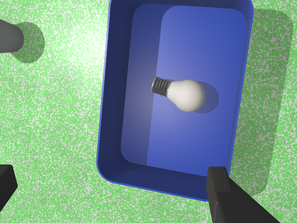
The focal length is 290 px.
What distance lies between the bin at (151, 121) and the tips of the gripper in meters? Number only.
0.343
